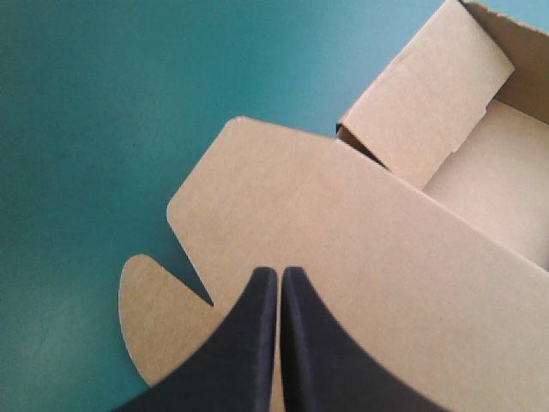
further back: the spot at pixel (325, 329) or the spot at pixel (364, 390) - the spot at pixel (325, 329)
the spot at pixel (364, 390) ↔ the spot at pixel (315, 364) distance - 1.1 centimeters
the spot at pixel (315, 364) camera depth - 7.3 centimeters
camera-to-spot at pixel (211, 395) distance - 6.3 centimeters
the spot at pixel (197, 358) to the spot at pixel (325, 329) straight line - 2.7 centimeters
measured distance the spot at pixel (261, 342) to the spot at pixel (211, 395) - 2.0 centimeters
